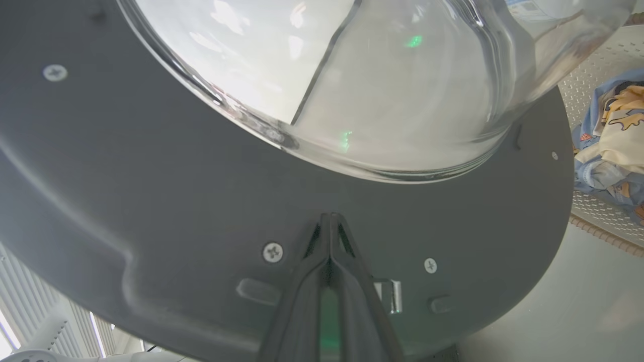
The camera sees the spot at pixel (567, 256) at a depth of 40.2 centimeters.
